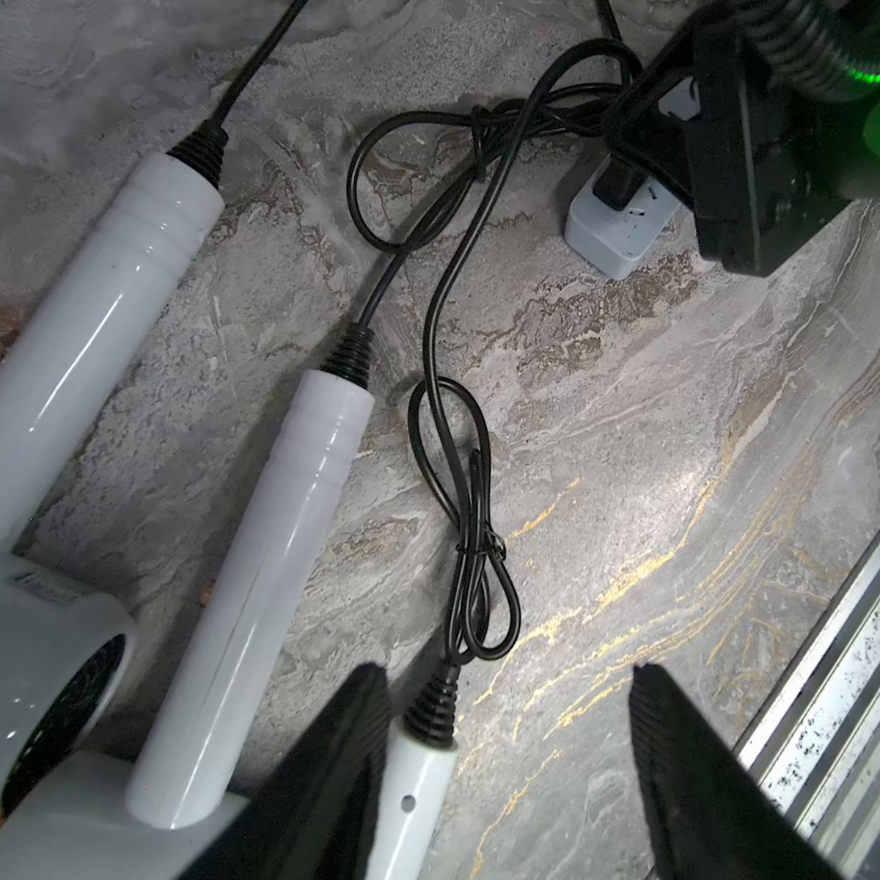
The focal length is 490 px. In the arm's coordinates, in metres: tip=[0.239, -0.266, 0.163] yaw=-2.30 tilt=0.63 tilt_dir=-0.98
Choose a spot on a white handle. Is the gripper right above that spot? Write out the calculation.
White handle: pixel (188, 756)
Where the gripper would land: (460, 571)
Offset right in the image ≈ -0.100 m
Offset up in the image ≈ -0.055 m
Image right, in the arm's axes = (cos(yaw), sin(yaw)) = (cos(-2.30), sin(-2.30)) = (-0.666, -0.746)
Image up, in the arm's axes = (-sin(yaw), cos(yaw)) = (0.746, -0.666)
Move = offset right × image right + offset up × image up = -0.100 × (-0.666, -0.746) + (-0.055) × (0.746, -0.666) = (0.026, 0.111) m
Target = tip + move = (0.239, -0.266) + (0.026, 0.111) = (0.265, -0.155) m
Length of the move = √(0.026² + 0.111²) = 0.114 m
Lined up (within 0.02 m)? 0.114 ≥ 0.02, so no
